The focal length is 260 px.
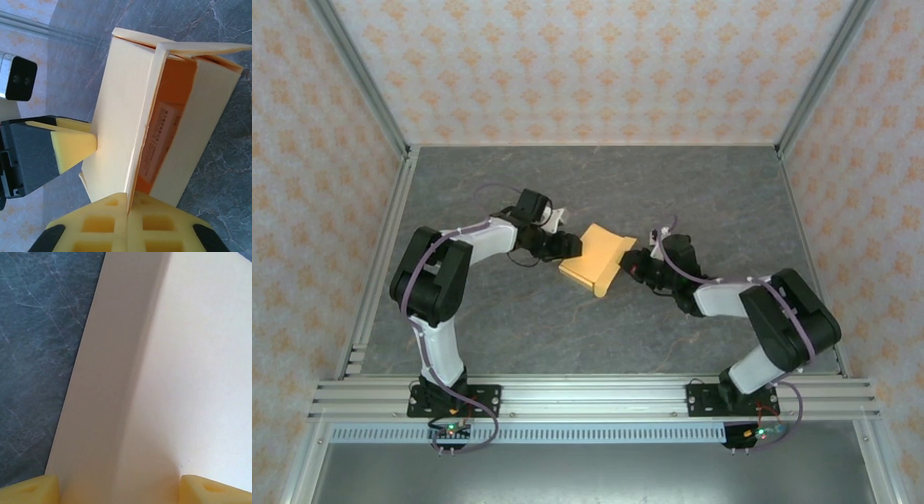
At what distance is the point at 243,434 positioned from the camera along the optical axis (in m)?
0.11

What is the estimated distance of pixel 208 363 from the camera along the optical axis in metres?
0.09

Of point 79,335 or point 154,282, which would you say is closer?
point 154,282

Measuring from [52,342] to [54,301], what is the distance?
0.02 m

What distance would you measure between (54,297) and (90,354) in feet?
0.09

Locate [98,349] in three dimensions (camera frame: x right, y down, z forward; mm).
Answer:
(-10, -10, 96)

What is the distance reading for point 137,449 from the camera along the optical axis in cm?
8.1

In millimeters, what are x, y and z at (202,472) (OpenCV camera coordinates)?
(29, 36, 98)

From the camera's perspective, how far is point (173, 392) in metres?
0.09

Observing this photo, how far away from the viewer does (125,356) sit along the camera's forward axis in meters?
0.08

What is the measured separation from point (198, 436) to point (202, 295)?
49 mm

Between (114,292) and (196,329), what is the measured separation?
34 mm

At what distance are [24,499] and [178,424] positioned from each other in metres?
0.05

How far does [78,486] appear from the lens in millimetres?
86

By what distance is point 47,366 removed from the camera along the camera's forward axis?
0.10 metres

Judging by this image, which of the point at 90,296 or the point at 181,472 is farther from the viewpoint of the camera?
the point at 90,296

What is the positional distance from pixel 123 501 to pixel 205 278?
78mm

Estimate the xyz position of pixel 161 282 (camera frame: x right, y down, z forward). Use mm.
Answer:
(11, -30, 84)

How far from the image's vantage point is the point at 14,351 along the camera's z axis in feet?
0.31

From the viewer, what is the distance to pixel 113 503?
7.7 centimetres

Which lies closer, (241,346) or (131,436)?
(131,436)
